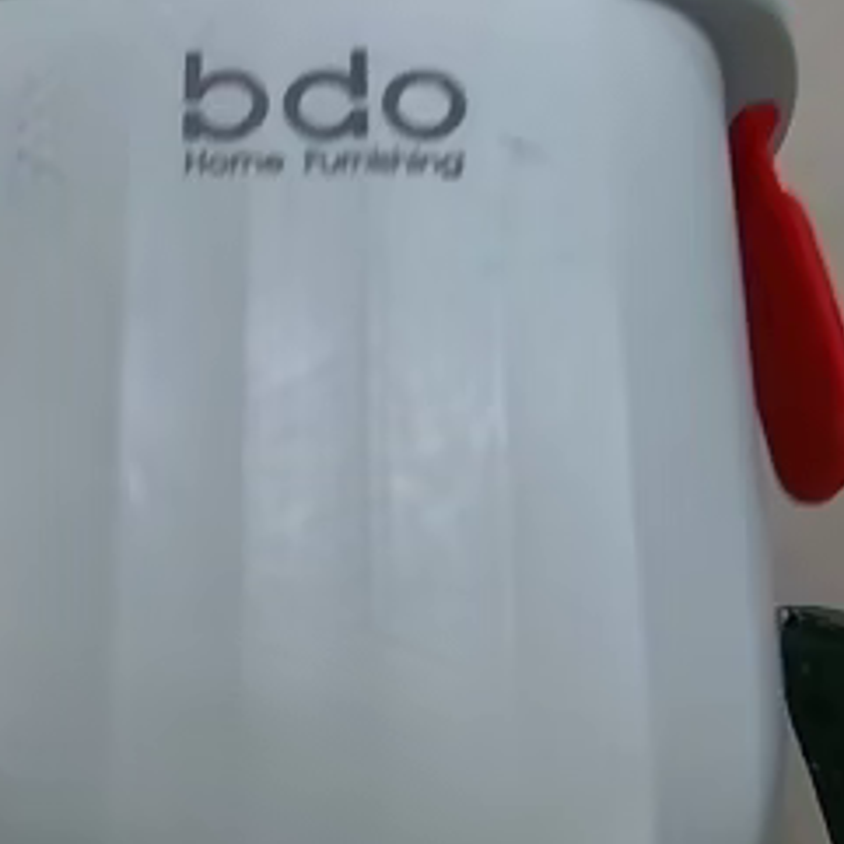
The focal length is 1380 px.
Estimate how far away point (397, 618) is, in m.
0.081
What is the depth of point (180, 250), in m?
0.089
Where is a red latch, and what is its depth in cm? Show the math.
Location: (796, 337)
Edges: (741, 118), (835, 495)
Span in the image = sqrt((835 - 741)^2 + (495 - 118)^2) = 389 px
True span ≈ 3.1 cm
Distance from the camera = focal length * true span / span in the image = 1380 * 3.1 / 389 = 11.0 cm
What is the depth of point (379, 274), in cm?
8.9
